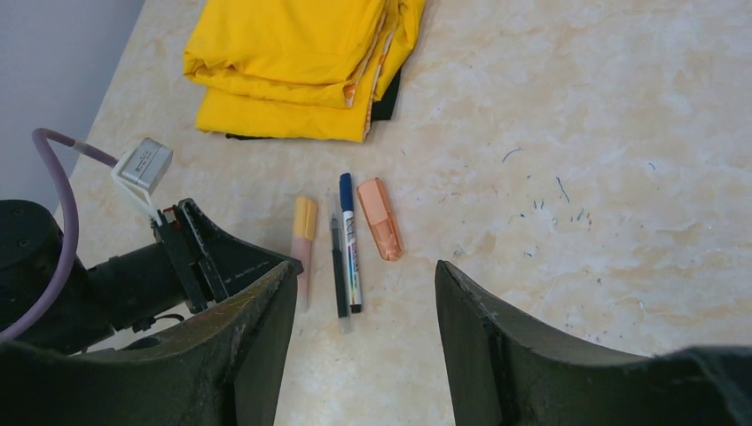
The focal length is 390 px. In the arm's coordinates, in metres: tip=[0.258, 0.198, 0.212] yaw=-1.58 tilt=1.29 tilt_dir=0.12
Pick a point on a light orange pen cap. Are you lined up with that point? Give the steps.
Light orange pen cap: at (372, 191)
Going straight down, the gripper lands at: (465, 324)
Gap right in the picture ≈ -0.075 m
Gap up in the picture ≈ 0.127 m
Picture right, in the arm's axes = (cos(yaw), sin(yaw)) = (cos(-1.58), sin(-1.58)) = (-0.009, -1.000)
Picture up, in the arm's axes = (-sin(yaw), cos(yaw)) = (1.000, -0.009)
Move = gap right × picture right + gap up × picture up = -0.075 × (-0.009, -1.000) + 0.127 × (1.000, -0.009) = (0.128, 0.074) m
Goal = tip + move = (0.258, 0.198) + (0.128, 0.074) = (0.386, 0.272) m
Length of the move = √(0.128² + 0.074²) = 0.148 m
Lined up (within 0.02 m)? 0.148 ≥ 0.02, so no
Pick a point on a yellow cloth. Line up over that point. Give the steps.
Yellow cloth: at (285, 68)
Going straight down, the gripper lands at: (465, 324)
Gap right in the picture ≈ -0.168 m
Gap up in the picture ≈ 0.286 m
Picture right, in the arm's axes = (cos(yaw), sin(yaw)) = (cos(-1.58), sin(-1.58)) = (-0.009, -1.000)
Picture up, in the arm's axes = (-sin(yaw), cos(yaw)) = (1.000, -0.009)
Move = gap right × picture right + gap up × picture up = -0.168 × (-0.009, -1.000) + 0.286 × (1.000, -0.009) = (0.288, 0.165) m
Goal = tip + move = (0.258, 0.198) + (0.288, 0.165) = (0.546, 0.363) m
Length of the move = √(0.288² + 0.165²) = 0.332 m
Already lined up (within 0.02 m)? 0.332 ≥ 0.02, so no
